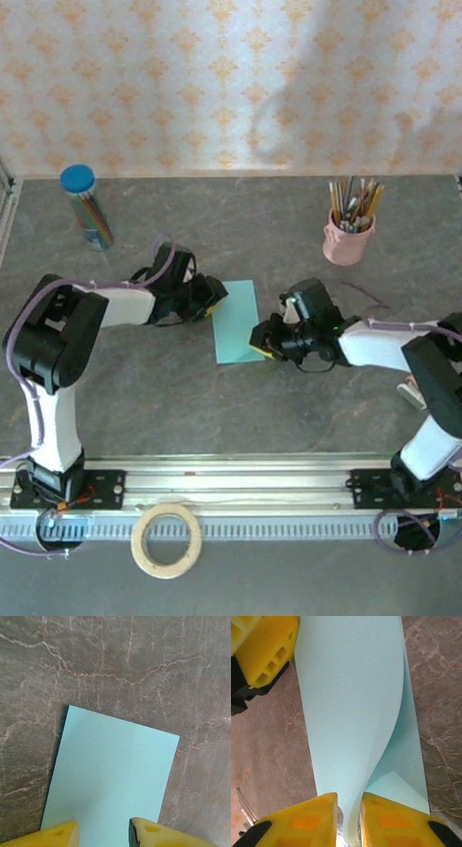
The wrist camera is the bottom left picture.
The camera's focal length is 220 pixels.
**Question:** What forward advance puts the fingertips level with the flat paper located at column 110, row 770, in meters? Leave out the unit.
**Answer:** 0.020

